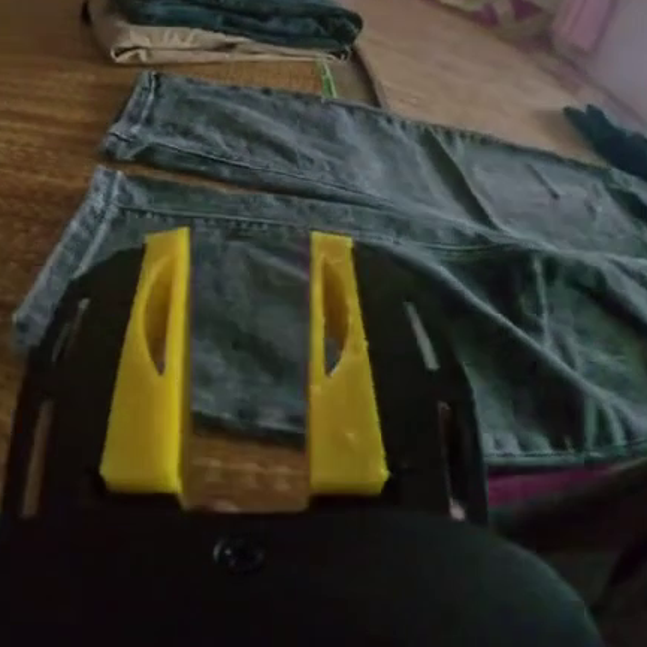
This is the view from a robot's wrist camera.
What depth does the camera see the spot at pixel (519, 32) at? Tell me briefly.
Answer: In camera coordinates, the spot at pixel (519, 32) has a depth of 80.8 in.
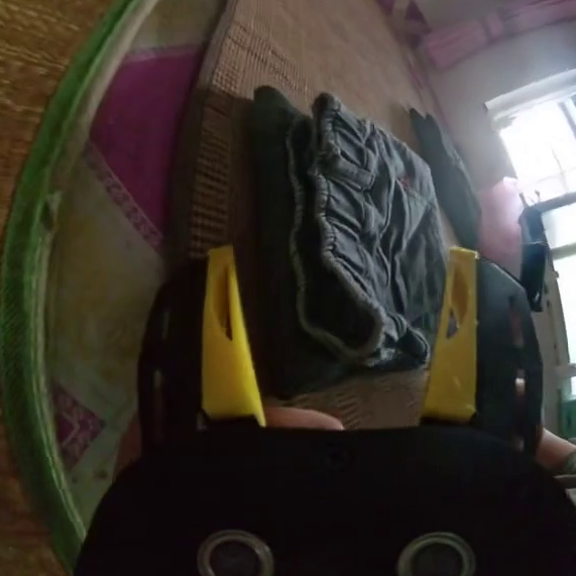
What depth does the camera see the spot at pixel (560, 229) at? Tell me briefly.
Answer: In camera coordinates, the spot at pixel (560, 229) has a depth of 47.9 in.
